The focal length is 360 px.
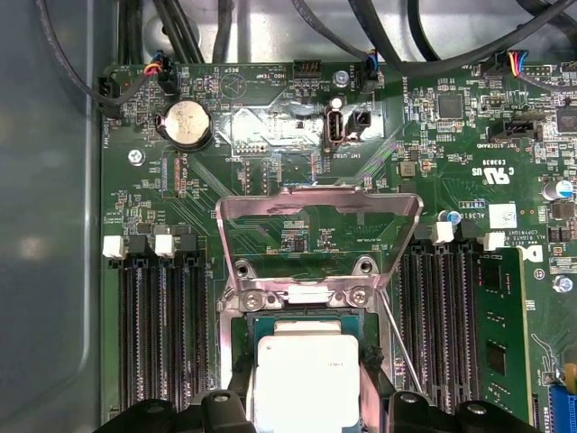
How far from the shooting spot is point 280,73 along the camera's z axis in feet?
0.548

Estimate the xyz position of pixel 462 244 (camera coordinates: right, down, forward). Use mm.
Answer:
(75, 10, 152)

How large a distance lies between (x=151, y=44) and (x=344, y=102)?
10.4cm

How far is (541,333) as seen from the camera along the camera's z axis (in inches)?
6.46

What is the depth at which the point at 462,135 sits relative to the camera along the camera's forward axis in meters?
0.168

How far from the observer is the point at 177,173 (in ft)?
0.532

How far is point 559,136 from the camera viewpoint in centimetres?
17.0

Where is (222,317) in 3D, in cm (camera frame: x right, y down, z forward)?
(-2.9, 4.2, 15.7)

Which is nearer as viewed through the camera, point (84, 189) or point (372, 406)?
point (372, 406)

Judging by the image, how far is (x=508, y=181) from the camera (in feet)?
0.550

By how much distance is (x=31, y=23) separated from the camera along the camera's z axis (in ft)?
0.391

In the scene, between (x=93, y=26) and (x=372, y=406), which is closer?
(x=372, y=406)

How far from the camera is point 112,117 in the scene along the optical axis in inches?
6.37

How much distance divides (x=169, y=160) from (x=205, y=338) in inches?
3.21

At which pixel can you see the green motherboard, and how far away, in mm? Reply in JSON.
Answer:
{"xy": [451, 180], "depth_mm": 167}

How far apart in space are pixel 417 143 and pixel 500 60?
5.0cm

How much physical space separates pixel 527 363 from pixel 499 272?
3.4cm

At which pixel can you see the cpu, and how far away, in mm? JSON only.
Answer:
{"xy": [302, 380], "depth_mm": 139}

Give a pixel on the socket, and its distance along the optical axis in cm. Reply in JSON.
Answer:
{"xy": [297, 321], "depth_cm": 15.3}
